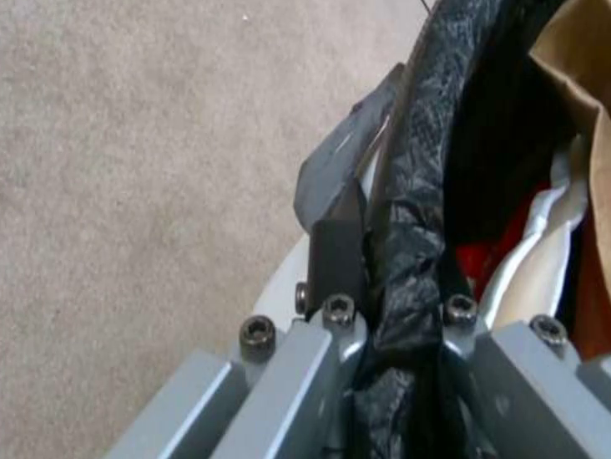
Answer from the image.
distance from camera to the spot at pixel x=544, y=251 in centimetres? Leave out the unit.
13.1
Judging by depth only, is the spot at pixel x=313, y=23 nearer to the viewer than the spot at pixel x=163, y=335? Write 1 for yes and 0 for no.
0
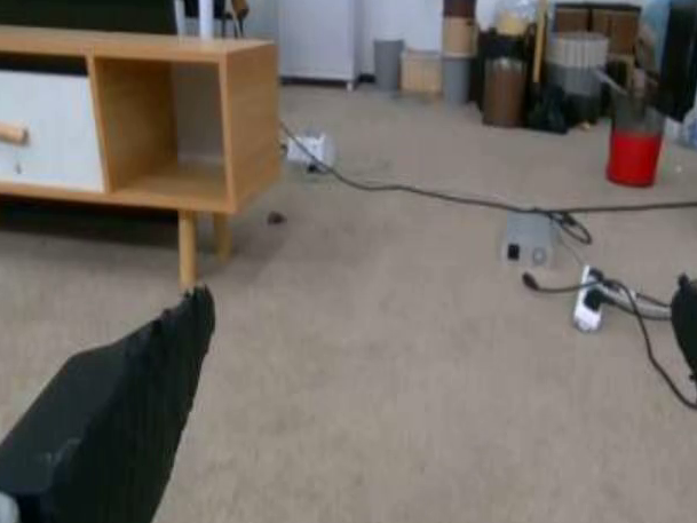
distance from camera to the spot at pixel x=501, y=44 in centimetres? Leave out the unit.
317.1
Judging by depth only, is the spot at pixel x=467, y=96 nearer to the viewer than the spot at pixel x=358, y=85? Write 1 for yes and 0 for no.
1
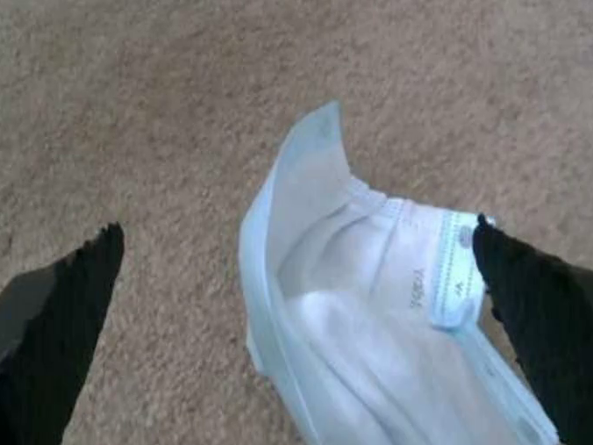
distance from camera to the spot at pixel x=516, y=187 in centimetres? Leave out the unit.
19.0
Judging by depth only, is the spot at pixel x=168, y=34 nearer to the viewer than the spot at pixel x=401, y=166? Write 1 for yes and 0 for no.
0
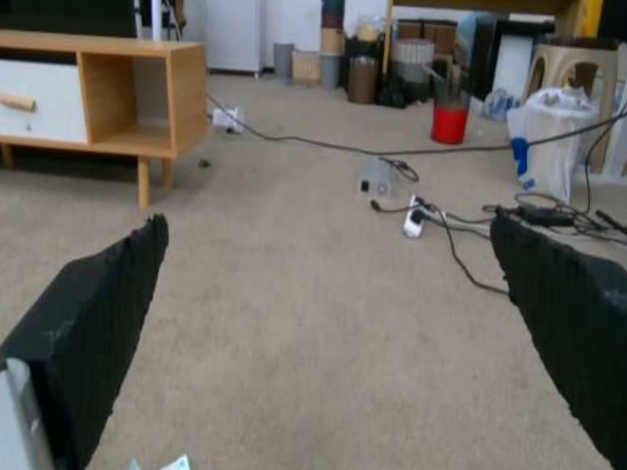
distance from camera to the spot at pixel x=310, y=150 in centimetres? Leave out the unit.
199.6
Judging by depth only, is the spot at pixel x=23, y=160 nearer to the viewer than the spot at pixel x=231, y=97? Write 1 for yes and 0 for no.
1
